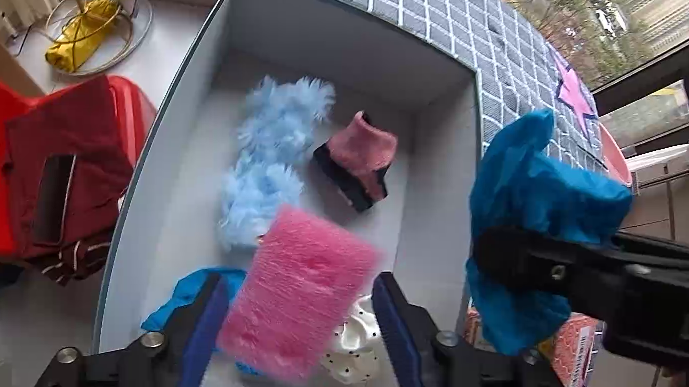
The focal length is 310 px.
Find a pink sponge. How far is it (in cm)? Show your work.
Location: (308, 271)
Edges: (247, 273), (342, 320)
Size in the image = √((342 - 247)² + (320 - 273)²) = 106 px
True size ≈ 3.7 cm
Depth = focal length · true size / size in the image = 310 · 3.7 / 106 = 10.8 cm
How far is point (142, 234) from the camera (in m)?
0.16
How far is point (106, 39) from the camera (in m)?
0.75
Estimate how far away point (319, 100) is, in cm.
21.0
